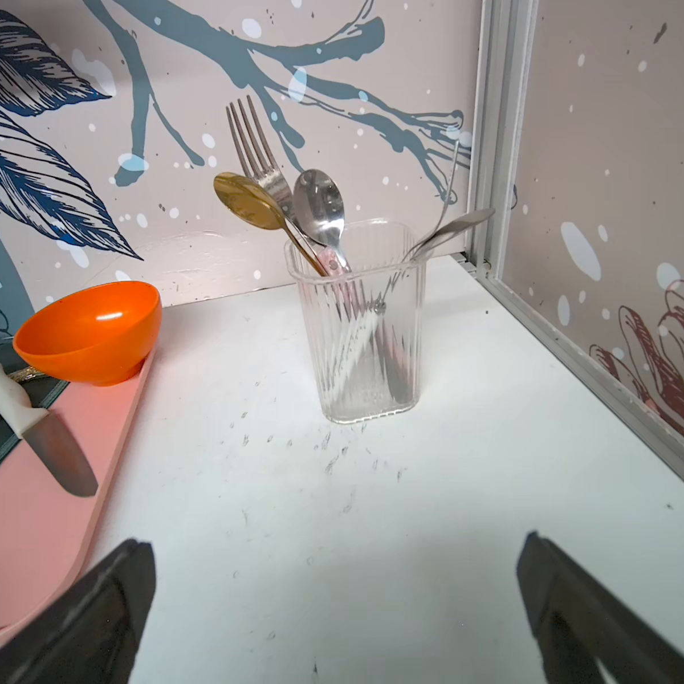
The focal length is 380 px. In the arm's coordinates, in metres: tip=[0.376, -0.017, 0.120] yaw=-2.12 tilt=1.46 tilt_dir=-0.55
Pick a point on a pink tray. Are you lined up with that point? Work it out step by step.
Pink tray: at (5, 561)
Going straight down, the gripper lands: below the image
Gap right in the image: about -0.196 m
Gap up in the image: about 0.066 m
Image right, in the arm's axes = (cos(yaw), sin(yaw)) = (cos(-2.12), sin(-2.12)) = (-0.522, -0.853)
Image up, in the arm's axes = (-sin(yaw), cos(yaw)) = (0.853, -0.522)
Move = gap right * image right + gap up * image up = -0.196 * (-0.522, -0.853) + 0.066 * (0.853, -0.522) = (0.159, 0.133) m
New position = tip + move = (0.376, -0.017) + (0.159, 0.133) = (0.535, 0.116) m
Distance to move = sqrt(0.159^2 + 0.133^2) = 0.207 m
Lined up (within 0.02 m)? 0.207 >= 0.02, so no
